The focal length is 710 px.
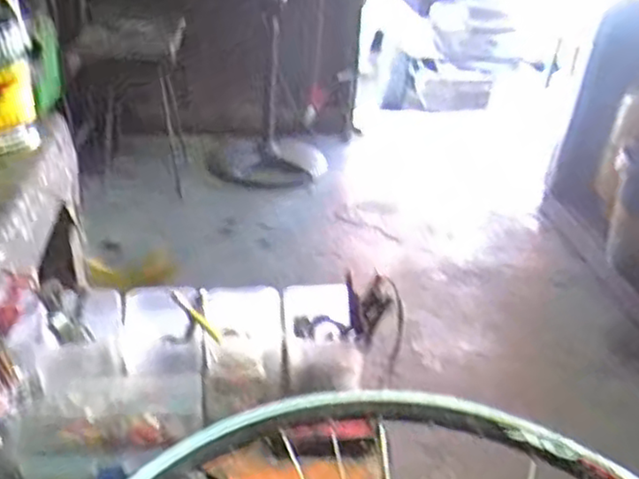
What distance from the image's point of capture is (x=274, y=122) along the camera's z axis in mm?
2513

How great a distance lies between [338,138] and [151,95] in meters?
0.848

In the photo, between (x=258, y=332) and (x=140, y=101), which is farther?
(x=140, y=101)

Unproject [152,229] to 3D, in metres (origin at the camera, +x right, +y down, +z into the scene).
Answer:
(-0.564, -0.034, 2.387)

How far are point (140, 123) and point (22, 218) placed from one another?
3.993ft

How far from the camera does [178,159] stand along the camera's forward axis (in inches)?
89.62

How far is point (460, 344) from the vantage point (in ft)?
5.809

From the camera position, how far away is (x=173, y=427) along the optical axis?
0.727m

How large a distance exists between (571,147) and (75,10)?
158.3cm

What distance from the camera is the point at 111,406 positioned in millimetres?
724

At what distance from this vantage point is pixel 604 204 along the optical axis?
1.941 metres

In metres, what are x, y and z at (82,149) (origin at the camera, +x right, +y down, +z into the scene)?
(-0.773, -0.293, 2.305)

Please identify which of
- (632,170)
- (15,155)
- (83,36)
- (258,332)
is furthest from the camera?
(83,36)

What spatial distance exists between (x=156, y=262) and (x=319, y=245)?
0.659 meters

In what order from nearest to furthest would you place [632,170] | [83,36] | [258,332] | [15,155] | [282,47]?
[258,332] < [15,155] < [632,170] < [83,36] < [282,47]

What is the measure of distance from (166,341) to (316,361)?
175 mm

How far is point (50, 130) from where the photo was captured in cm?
128.9

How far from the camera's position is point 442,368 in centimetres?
162.9

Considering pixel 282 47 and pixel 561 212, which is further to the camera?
pixel 282 47

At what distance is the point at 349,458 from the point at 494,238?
4.958 ft

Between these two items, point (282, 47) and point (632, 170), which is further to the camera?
point (282, 47)

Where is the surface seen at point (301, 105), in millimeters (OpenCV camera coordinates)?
(-64, -486, 2578)

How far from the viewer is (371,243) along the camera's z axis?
2.253 m
